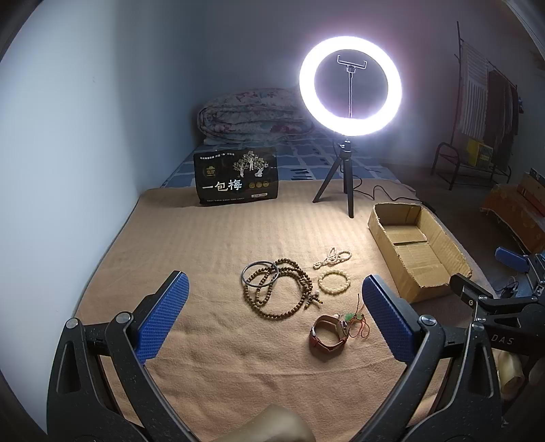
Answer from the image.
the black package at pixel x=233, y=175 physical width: 152 millimeters
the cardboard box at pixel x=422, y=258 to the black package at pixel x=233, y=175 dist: 542 millimeters
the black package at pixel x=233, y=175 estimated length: 237 millimeters
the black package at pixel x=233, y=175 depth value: 581 millimeters
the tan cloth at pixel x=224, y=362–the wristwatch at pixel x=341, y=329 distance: 185 millimeters
